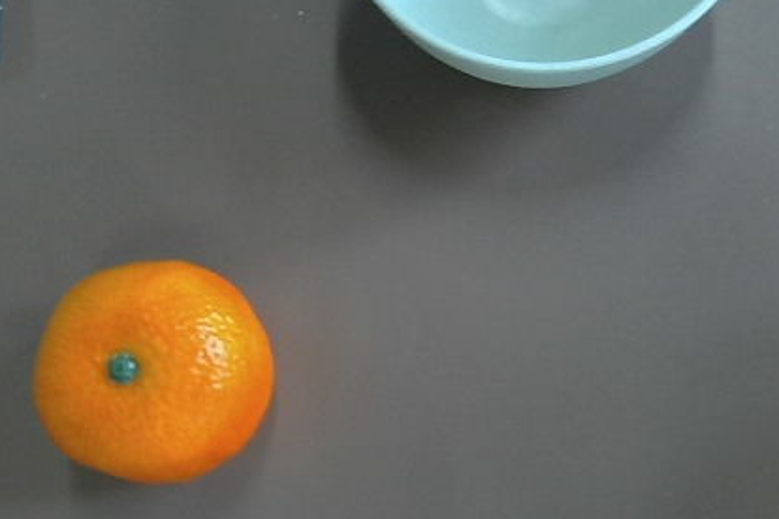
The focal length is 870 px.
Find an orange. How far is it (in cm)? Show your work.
Location: (155, 361)
Edge pixels: (34, 372), (273, 372)
Apparent size = 273 − 34 = 239 px
Real size ≈ 7.0 cm
Distance from the camera = focal length × real size / apparent size = 870 × 7.0 / 239 = 25.5 cm
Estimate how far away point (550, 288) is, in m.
0.303
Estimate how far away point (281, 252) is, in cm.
31.1
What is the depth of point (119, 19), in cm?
32.9
